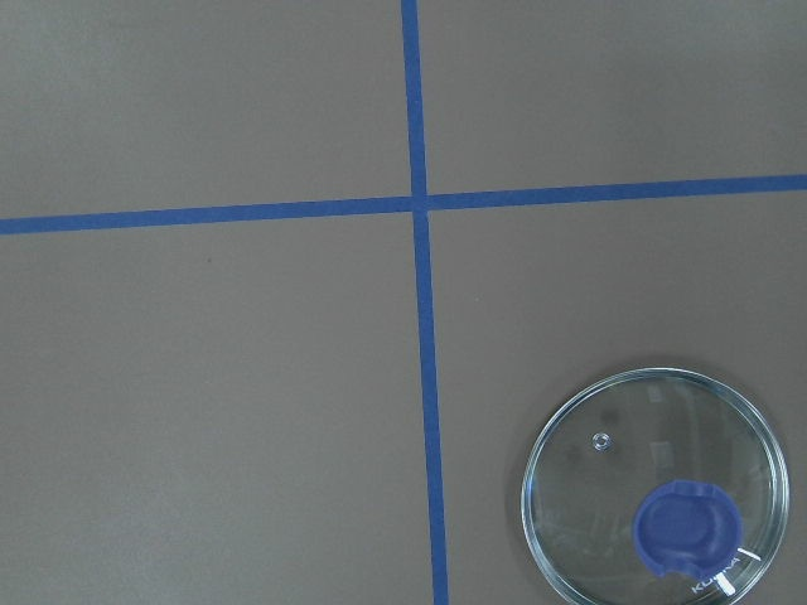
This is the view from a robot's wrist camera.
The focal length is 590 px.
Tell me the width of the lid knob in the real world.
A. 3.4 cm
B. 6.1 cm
B
